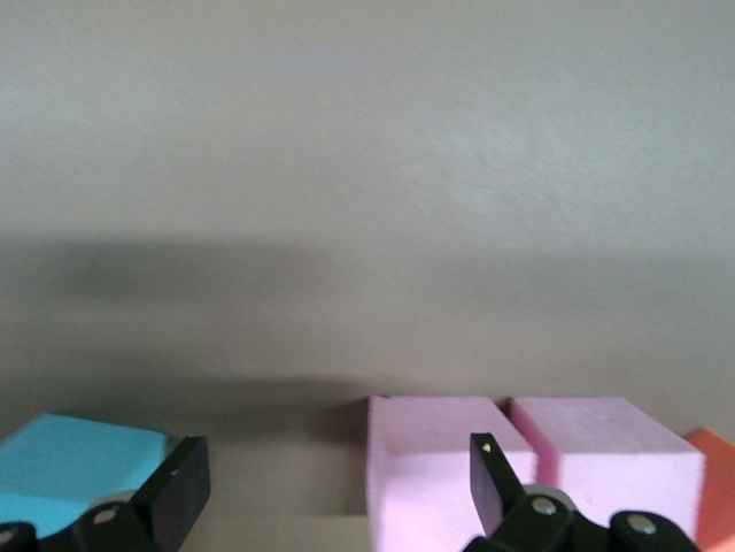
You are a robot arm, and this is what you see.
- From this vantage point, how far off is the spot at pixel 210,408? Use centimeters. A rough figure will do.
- Roughly 23 cm
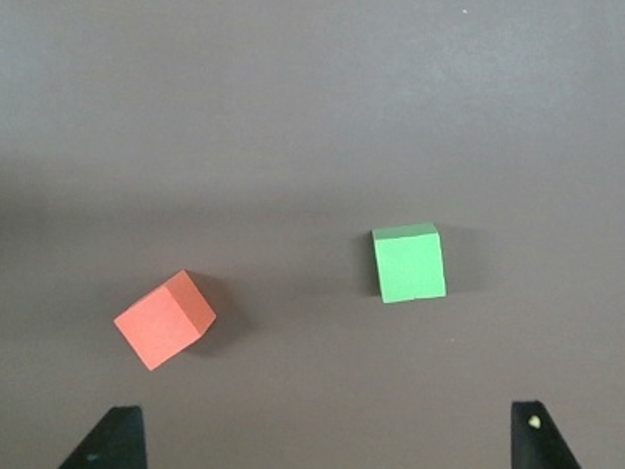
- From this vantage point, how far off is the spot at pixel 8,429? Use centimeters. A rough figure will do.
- Roughly 70 cm
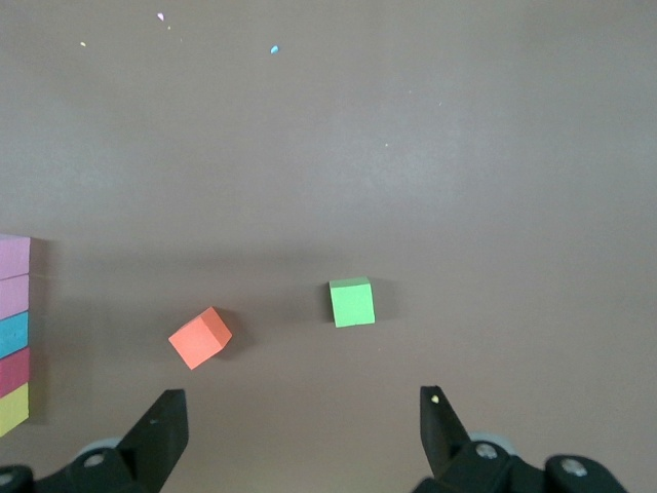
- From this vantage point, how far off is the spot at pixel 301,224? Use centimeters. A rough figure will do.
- Roughly 62 cm
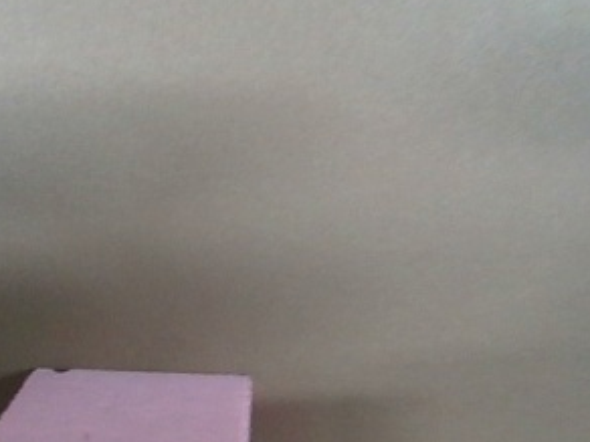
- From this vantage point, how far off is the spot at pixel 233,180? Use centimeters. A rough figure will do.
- Roughly 21 cm
